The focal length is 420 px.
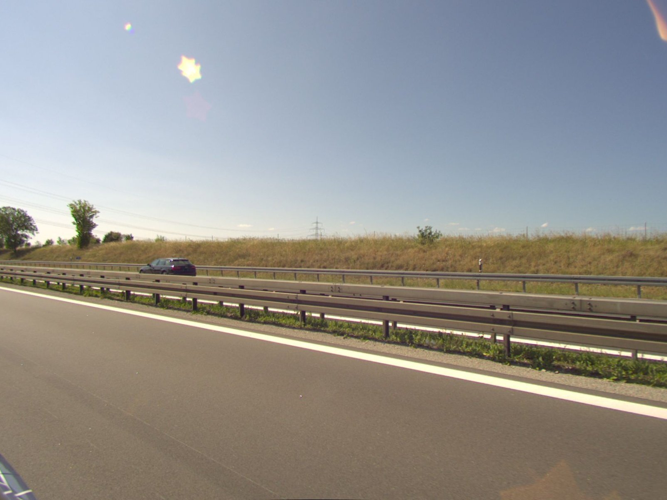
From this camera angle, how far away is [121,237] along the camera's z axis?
206 feet

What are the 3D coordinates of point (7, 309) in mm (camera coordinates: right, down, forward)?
(-9394, 1674, 11677)

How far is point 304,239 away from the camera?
1585 inches

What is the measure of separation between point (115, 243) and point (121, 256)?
13.2 metres

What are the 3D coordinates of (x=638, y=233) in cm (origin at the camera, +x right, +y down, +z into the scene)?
(1647, -84, 2303)

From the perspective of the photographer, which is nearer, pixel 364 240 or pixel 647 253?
pixel 647 253

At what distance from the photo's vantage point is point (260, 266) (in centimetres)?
3362

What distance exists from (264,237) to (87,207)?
130 ft

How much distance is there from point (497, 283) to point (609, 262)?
505cm

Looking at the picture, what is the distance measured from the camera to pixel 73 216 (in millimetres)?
64258

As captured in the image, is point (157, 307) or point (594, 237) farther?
point (594, 237)

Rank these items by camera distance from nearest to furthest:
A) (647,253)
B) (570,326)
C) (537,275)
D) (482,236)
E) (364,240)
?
(570,326), (537,275), (647,253), (482,236), (364,240)

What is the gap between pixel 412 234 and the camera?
106 ft

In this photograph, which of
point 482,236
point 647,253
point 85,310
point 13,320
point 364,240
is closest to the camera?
point 13,320

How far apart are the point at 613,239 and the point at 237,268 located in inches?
1037

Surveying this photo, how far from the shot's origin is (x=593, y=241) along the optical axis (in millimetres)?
22313

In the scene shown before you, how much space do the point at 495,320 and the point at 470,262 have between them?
18.7 m

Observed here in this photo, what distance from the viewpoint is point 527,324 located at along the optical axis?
18.2 ft

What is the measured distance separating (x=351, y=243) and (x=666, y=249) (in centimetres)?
1885

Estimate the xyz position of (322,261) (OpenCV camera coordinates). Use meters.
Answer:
(-0.84, 0.79, 30.36)

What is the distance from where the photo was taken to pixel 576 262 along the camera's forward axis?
2066cm

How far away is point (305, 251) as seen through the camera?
3288 cm

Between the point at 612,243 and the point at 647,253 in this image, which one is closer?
the point at 647,253
